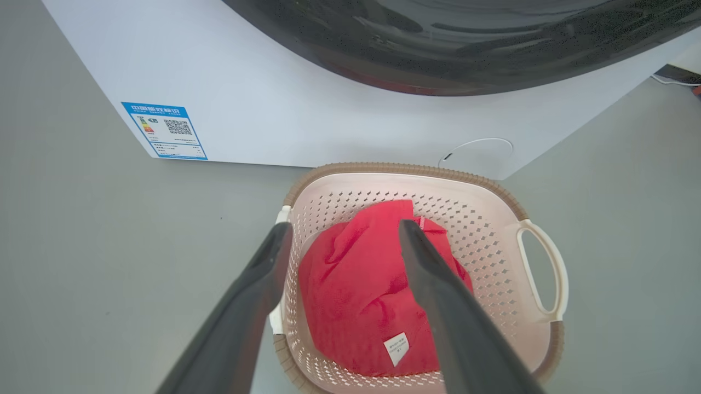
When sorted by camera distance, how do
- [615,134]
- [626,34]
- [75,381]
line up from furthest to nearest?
[615,134], [75,381], [626,34]

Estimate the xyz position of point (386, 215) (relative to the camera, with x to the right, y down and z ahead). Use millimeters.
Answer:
(49, 34, 346)

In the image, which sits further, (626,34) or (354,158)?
(354,158)

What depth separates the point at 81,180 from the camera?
0.373m

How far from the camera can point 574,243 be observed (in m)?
0.497

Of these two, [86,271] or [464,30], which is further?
[86,271]

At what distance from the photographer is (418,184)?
335mm

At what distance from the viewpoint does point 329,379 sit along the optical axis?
246 mm

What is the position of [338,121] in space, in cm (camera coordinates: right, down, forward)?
(-1.3, -8.4, 32.6)

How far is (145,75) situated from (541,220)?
2.127 feet

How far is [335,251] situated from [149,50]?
0.901 ft

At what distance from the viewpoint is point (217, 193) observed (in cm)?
40.2

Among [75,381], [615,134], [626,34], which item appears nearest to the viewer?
[626,34]

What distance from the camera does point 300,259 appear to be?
341 mm

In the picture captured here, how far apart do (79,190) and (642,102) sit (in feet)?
4.894

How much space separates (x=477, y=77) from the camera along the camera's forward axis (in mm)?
227

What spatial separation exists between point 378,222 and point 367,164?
0.259 ft

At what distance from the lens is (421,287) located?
0.254 ft

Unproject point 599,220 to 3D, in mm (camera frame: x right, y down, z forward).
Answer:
(530, 67, 541)

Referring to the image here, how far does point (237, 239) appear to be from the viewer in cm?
38.1

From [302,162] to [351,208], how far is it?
0.112 metres

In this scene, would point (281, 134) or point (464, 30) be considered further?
point (281, 134)

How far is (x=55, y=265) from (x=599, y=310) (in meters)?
0.836
